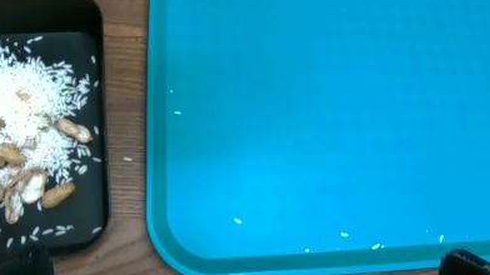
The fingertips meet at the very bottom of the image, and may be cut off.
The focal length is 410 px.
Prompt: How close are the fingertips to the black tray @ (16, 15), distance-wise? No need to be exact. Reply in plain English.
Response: The straight-line distance between the gripper tips and the black tray @ (16, 15) is 0.29 metres.

